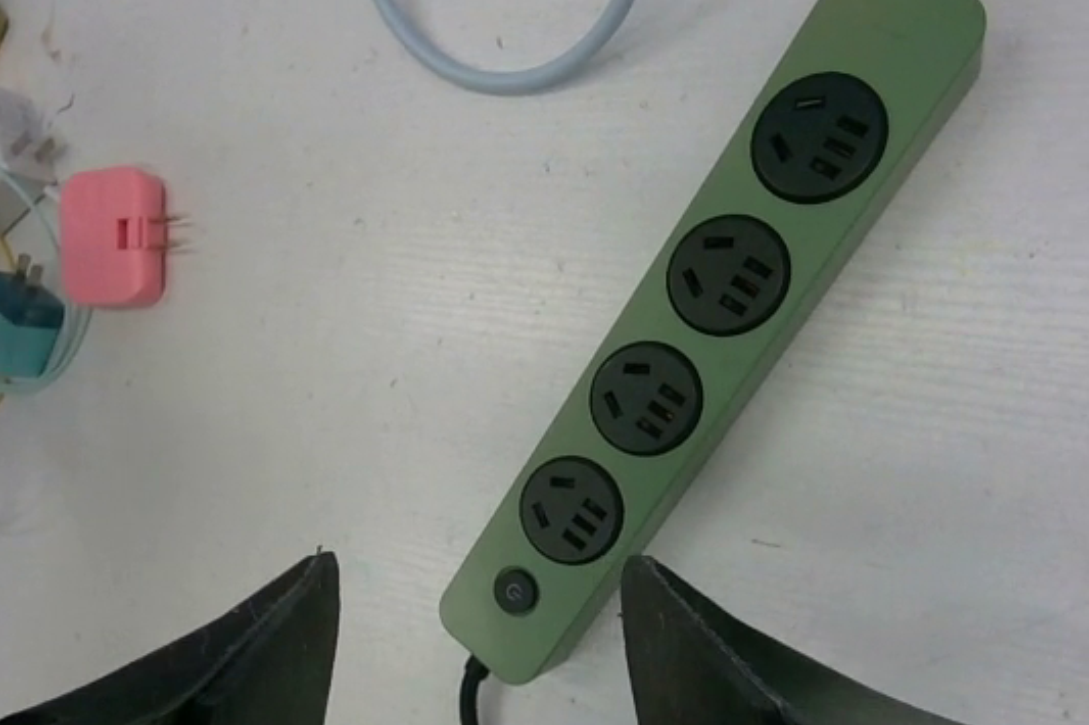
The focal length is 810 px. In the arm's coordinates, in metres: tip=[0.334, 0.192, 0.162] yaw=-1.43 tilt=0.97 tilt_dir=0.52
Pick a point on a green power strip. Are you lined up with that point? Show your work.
Green power strip: pixel (881, 66)
Going straight down, the gripper lands at: (685, 529)
Error right in the picture ≈ 0.063 m
Error up in the picture ≈ 0.132 m
Picture right, in the arm's axes = (cos(yaw), sin(yaw)) = (cos(-1.43), sin(-1.43)) = (0.140, -0.990)
Picture up, in the arm's axes = (-sin(yaw), cos(yaw)) = (0.990, 0.140)
Move = error right × picture right + error up × picture up = 0.063 × (0.140, -0.990) + 0.132 × (0.990, 0.140) = (0.140, -0.044) m
Target = tip + move = (0.334, 0.192) + (0.140, -0.044) = (0.474, 0.148) m
Distance to move = √(0.140² + (-0.044)²) = 0.147 m
Lined up (within 0.02 m)? 0.147 ≥ 0.02, so no
